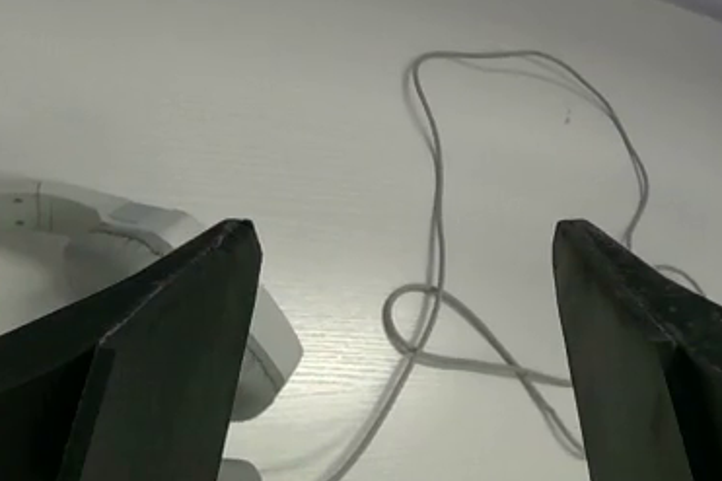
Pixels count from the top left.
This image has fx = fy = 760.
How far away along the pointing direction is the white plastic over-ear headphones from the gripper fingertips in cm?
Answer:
10.5
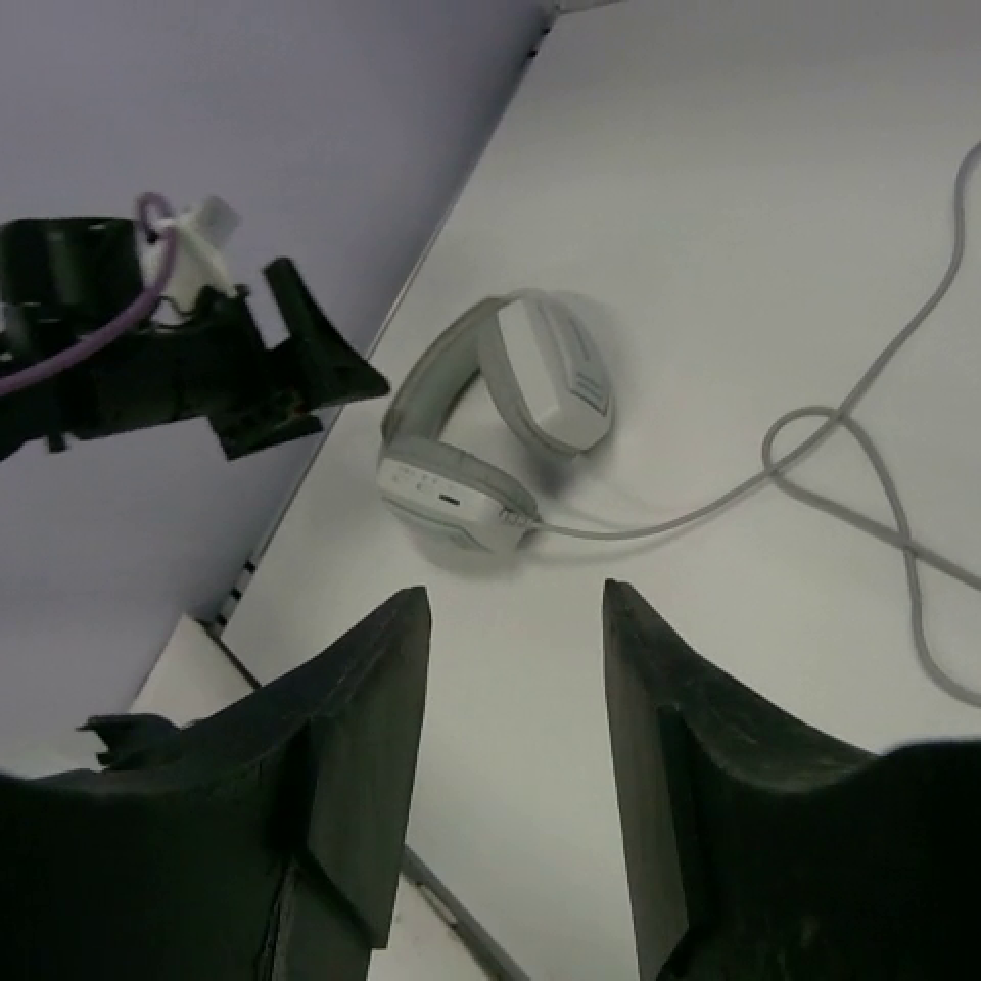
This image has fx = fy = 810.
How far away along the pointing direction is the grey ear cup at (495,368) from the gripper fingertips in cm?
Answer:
29.2
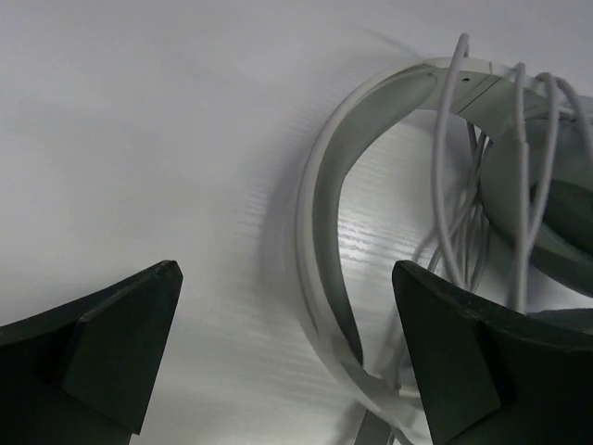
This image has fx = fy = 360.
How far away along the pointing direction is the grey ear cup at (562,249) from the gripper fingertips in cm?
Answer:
2.1
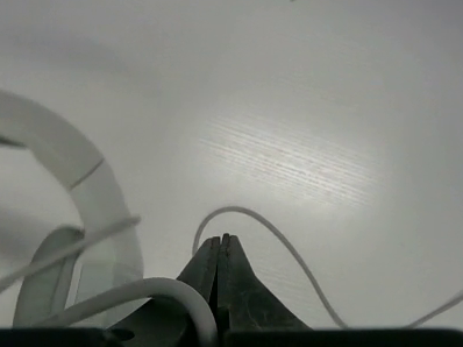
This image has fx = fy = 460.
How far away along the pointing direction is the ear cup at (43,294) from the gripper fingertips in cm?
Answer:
2.3
